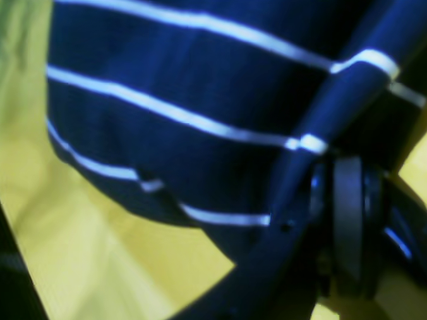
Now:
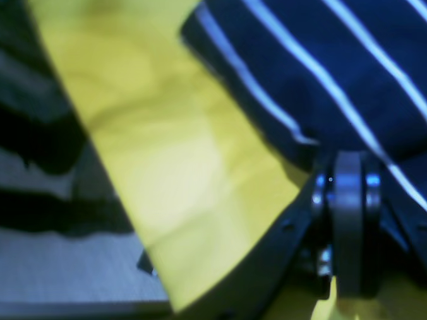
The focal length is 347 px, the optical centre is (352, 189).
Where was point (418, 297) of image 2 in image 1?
on the gripper
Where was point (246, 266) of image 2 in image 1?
on the gripper
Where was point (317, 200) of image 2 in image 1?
on the gripper
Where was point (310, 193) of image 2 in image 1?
on the gripper
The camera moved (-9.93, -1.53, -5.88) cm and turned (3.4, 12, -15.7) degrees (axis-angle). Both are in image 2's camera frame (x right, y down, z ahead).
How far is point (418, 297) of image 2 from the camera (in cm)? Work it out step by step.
In image 1: it moves with the camera, so can't triangulate
Depth ≈ 7.4 cm
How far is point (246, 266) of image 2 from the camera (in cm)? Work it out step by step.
In image 1: it moves with the camera, so can't triangulate
Depth ≈ 6.9 cm
